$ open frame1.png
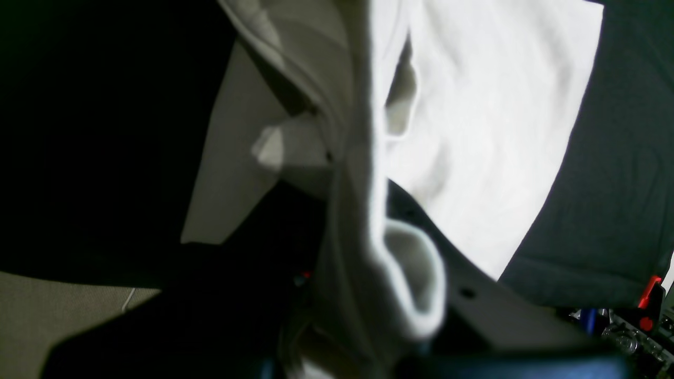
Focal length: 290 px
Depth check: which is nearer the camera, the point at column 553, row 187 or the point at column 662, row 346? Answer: Comparing the point at column 553, row 187 with the point at column 662, row 346, the nearer to the camera is the point at column 553, row 187.
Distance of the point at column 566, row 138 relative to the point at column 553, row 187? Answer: A straight line from the point at column 553, row 187 to the point at column 566, row 138 would be 6 centimeters long.
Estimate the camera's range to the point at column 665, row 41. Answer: The distance between the lens and the point at column 665, row 41 is 26 centimeters.
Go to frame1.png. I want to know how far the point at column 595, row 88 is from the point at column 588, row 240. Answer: In the real scene, the point at column 595, row 88 and the point at column 588, row 240 are separated by 17 centimeters, point to point.
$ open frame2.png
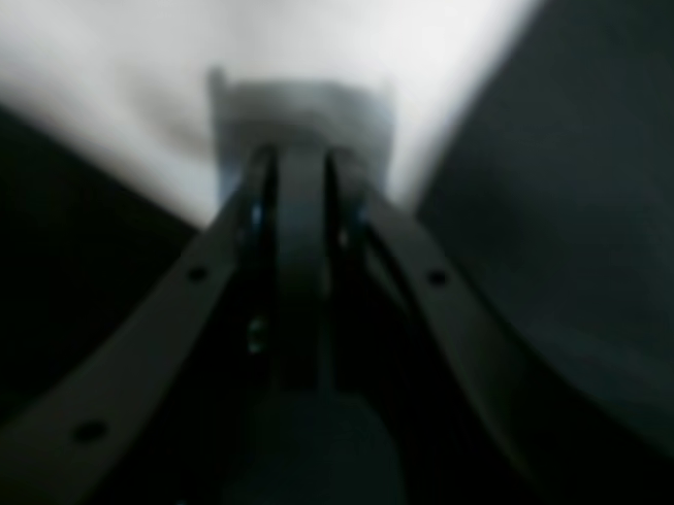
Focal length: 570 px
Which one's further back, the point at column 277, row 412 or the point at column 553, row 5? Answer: When the point at column 277, row 412 and the point at column 553, row 5 are compared by camera distance, the farther is the point at column 277, row 412.
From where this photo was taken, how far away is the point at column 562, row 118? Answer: The distance between the lens and the point at column 562, row 118 is 12 centimeters.
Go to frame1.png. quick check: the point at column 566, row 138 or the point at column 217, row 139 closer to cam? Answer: Depth-wise, of the point at column 566, row 138 and the point at column 217, row 139, the nearer is the point at column 217, row 139.
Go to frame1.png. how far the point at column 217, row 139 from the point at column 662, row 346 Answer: The direct distance between the point at column 217, row 139 and the point at column 662, row 346 works out to 68 centimeters.
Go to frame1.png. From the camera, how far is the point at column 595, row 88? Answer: The point at column 595, row 88 appears at a camera distance of 24 centimeters.
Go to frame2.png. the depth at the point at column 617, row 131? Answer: Seen from the camera, the point at column 617, row 131 lies at a depth of 12 centimeters.
